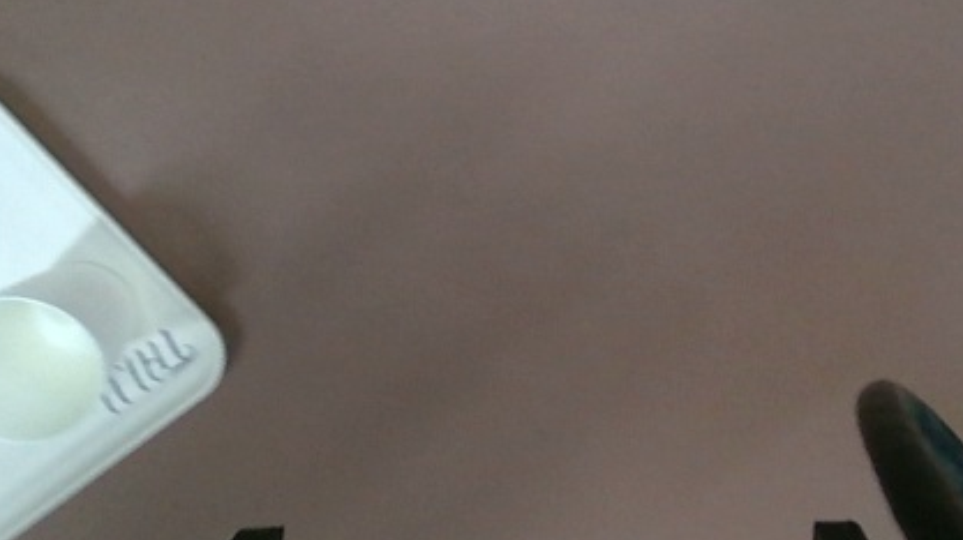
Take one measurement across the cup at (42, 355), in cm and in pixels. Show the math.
Real span: about 7.4 cm
Edges: (8, 287), (75, 421)
Apparent span = sqrt((75 - 8)^2 + (421 - 287)^2) = 150 px
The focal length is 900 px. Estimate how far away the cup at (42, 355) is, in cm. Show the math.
Depth = focal length * real span / apparent span = 900 * 7.4 / 150 = 44.4 cm
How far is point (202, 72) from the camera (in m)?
0.48
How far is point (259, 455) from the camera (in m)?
0.54
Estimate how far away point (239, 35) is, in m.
0.48
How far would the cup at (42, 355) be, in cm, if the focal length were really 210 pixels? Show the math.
Depth = focal length * real span / apparent span = 210 * 7.4 / 150 = 10.4 cm
